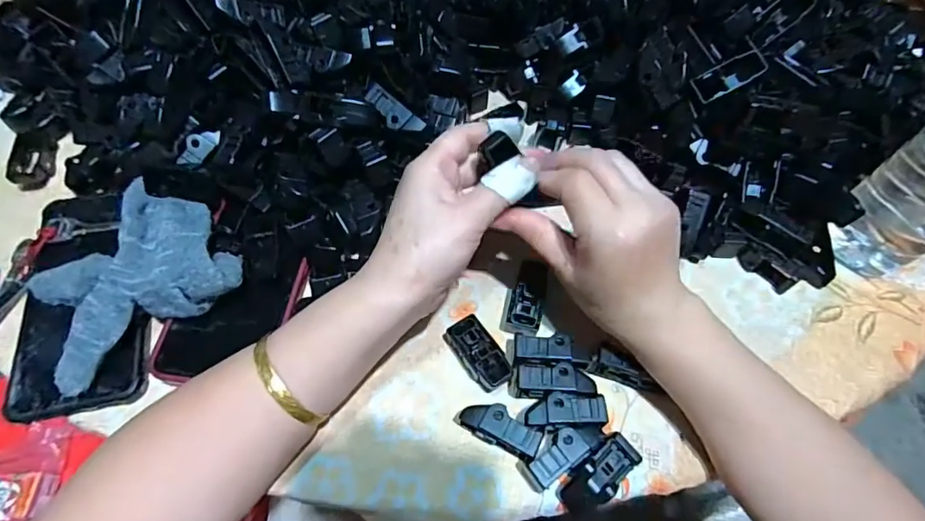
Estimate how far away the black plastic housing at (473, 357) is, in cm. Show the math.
Endpoints: (456, 322), (502, 385)
True size ≈ 5.0 cm
Apparent size = √((502 − 456)² + (385 − 322)²) = 78 px
Focal length ≈ 510 px
Depth = focal length × true size ÷ apparent size = 510 × 5.0 ÷ 78 = 32.7 cm
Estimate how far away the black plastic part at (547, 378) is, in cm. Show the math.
Endpoints: (509, 387), (595, 384)
True size ≈ 5.4 cm
Apparent size = √((595 − 509)² + (387 − 384)²) = 86 px
Depth = focal length × true size ÷ apparent size = 510 × 5.4 ÷ 86 = 32.0 cm
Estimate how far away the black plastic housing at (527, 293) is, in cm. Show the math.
Endpoints: (532, 260), (517, 333)
True size ≈ 5.0 cm
Apparent size = √((532 − 517)² + (333 − 260)²) = 75 px
Depth = focal length × true size ÷ apparent size = 510 × 5.0 ÷ 75 = 34.0 cm
